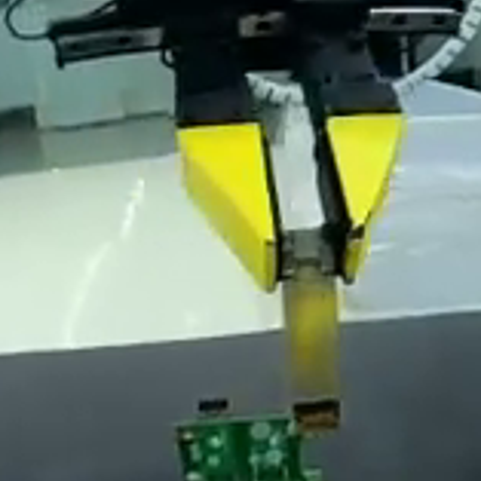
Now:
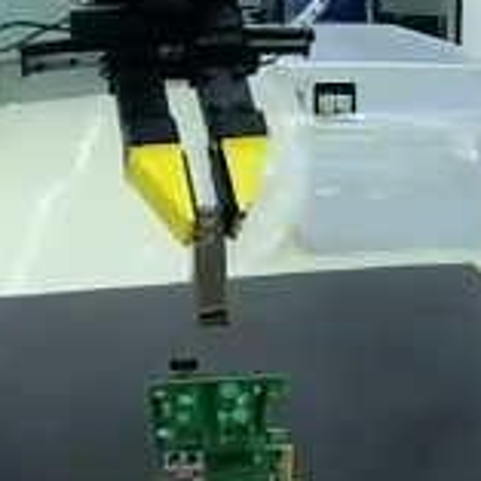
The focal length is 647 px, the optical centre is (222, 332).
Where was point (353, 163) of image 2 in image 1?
[397, 220]
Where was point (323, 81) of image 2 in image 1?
hidden
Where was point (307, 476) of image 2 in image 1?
out of view
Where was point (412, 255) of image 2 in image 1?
[456, 310]
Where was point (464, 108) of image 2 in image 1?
out of view
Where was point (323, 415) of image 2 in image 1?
[364, 461]
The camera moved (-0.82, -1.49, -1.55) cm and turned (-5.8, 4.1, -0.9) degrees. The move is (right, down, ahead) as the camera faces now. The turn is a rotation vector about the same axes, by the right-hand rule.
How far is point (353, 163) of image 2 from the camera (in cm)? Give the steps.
Match in image 1: (397, 220)
Lens distortion: too large to triangulate
Depth by eye ~ 230.1 cm
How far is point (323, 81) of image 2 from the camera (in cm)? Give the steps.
Match in image 1: hidden, so can't triangulate
Depth by eye ~ 216.6 cm
